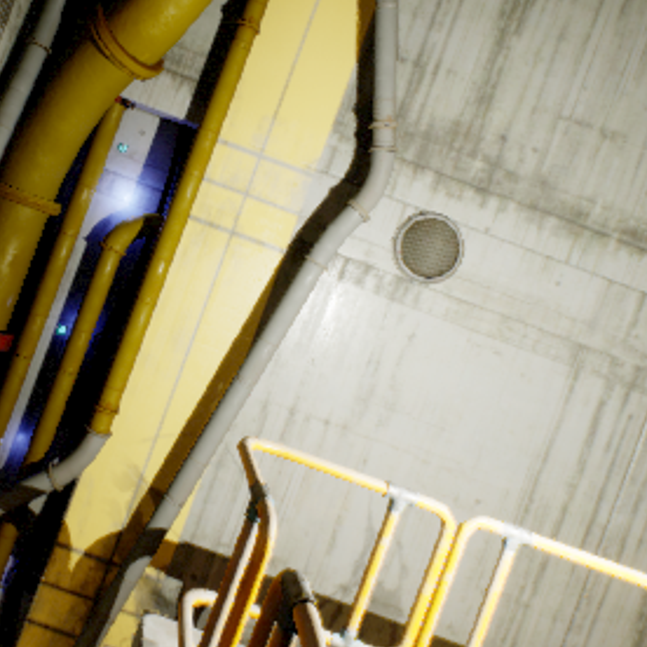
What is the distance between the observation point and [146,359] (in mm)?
8491

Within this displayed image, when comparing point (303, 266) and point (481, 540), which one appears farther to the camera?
point (481, 540)

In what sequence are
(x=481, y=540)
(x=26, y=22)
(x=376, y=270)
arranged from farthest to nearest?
(x=481, y=540) → (x=376, y=270) → (x=26, y=22)

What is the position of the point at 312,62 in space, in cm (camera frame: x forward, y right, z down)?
(847, -16, -304)

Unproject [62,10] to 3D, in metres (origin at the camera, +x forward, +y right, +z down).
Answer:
(7.42, -2.82, -3.39)

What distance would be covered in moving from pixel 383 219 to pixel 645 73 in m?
3.51

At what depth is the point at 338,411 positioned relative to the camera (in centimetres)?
903

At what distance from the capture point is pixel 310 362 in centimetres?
889

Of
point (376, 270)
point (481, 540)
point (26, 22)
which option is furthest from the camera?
point (481, 540)

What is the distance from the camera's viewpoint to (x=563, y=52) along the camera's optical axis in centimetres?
907

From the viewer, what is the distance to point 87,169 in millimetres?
8115

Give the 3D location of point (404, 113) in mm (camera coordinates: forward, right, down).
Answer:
(8768, 877, -2468)

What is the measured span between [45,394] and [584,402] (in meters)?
6.36

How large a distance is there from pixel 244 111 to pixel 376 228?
203 cm

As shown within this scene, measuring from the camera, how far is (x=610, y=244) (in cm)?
946

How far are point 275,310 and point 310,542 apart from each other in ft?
9.30

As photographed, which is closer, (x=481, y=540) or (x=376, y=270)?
(x=376, y=270)

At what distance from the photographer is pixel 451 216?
903 cm

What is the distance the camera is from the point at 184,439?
870cm

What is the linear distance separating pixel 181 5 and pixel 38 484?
5.30 m

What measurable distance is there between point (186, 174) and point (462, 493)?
16.1ft

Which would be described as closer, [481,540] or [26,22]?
[26,22]

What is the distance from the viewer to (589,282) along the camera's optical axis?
9.46 m
